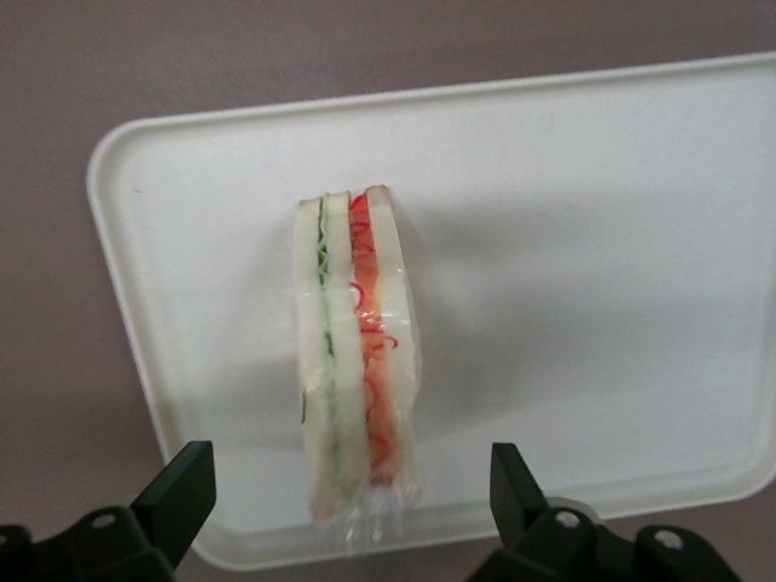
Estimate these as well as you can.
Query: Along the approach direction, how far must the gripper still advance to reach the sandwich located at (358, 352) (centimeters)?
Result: roughly 2.6 centimeters
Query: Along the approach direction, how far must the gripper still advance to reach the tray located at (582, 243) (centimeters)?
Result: roughly 11.0 centimeters
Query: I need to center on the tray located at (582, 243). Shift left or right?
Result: right
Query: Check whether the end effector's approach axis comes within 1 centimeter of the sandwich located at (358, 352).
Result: no
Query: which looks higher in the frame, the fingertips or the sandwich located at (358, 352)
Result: the sandwich located at (358, 352)
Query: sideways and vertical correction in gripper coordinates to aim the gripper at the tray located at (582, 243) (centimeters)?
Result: 12.0 centimeters right; 6.5 centimeters up
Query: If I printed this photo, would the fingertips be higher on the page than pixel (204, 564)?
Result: yes
